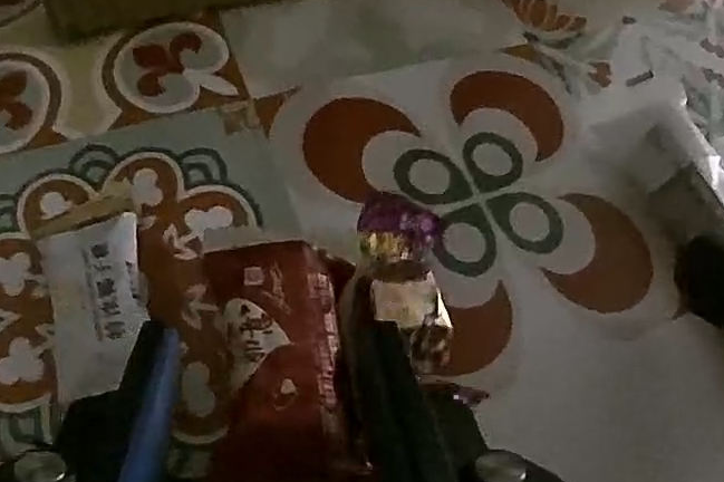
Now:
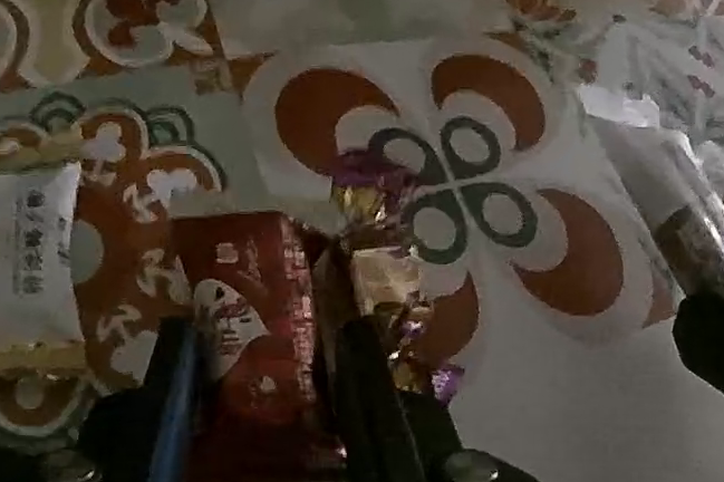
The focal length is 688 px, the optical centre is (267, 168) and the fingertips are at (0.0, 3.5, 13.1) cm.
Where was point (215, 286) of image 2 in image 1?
[241, 303]
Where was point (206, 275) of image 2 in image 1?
[233, 295]
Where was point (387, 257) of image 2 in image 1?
[405, 287]
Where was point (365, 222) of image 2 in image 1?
[388, 261]
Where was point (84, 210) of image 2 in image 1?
[140, 255]
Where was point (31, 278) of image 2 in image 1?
[112, 324]
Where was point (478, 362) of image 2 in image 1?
[513, 367]
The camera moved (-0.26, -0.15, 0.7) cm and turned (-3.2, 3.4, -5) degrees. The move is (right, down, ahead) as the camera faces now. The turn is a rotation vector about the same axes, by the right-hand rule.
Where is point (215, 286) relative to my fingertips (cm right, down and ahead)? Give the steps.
Match in image 1: (241, 303)
Lens distortion: too large to triangulate
Depth ≈ 12.1 cm
Right of the camera = (x − centre x) × depth ÷ focal length = (215 − 267) × 12.1 ÷ 688 = -0.9 cm
Down from the camera = (y − centre y) × depth ÷ focal length = (286 − 168) × 12.1 ÷ 688 = 2.1 cm
From the fingertips = (right, down, depth) − fingertips = (-0.9, 2.1, 12.1) − (0.0, 3.5, 13.1) = (-0.9, -1.4, -1.0) cm
Between the fingers? maybe
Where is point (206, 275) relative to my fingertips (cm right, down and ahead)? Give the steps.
Match in image 1: (233, 295)
Lens distortion: too large to triangulate
Depth ≈ 12.3 cm
Right of the camera = (x − centre x) × depth ÷ focal length = (206 − 267) × 12.3 ÷ 688 = -1.1 cm
Down from the camera = (y − centre y) × depth ÷ focal length = (275 − 168) × 12.3 ÷ 688 = 1.9 cm
From the fingertips = (right, down, depth) − fingertips = (-1.1, 1.9, 12.3) − (0.0, 3.5, 13.1) = (-1.1, -1.6, -0.8) cm
Between the fingers? maybe
